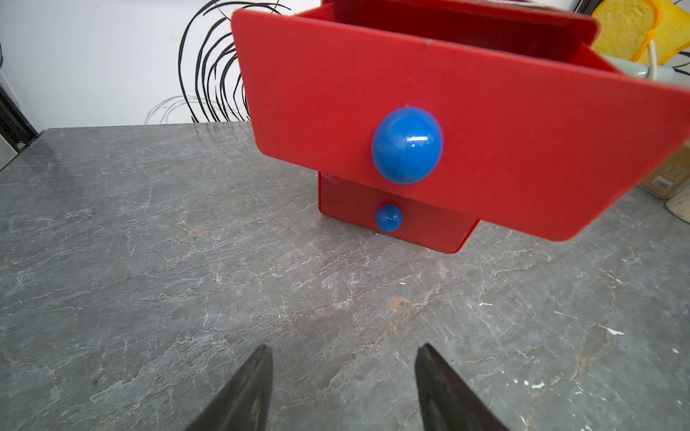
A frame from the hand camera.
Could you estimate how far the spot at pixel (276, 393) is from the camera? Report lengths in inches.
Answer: 7.7
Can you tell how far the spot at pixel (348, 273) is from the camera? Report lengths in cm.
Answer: 27.8
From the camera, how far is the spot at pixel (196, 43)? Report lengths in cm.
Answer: 44.5
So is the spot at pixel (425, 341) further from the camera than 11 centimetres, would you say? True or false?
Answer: True
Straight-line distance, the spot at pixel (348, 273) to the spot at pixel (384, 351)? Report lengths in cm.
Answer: 8.4
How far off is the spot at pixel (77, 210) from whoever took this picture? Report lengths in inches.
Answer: 12.0
